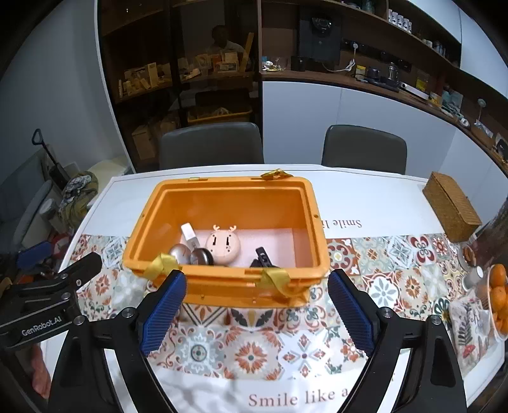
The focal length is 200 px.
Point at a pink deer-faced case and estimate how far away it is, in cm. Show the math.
Position in the image: (223, 245)
Edges: (205, 245), (240, 245)
Size in pixels = 240 - 205 = 35 px
Actual size ~ 7.0 cm
Distance from the camera = focal length * actual size / size in pixels = 200 * 7.0 / 35 = 40.0 cm
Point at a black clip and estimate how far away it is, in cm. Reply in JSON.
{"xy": [262, 258], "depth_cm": 33.7}
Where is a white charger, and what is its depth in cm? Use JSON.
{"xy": [188, 233], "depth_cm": 39.0}
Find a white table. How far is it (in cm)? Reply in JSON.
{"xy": [365, 193], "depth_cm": 53.6}
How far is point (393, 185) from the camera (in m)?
0.565
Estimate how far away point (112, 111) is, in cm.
76.3
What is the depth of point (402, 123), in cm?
84.1
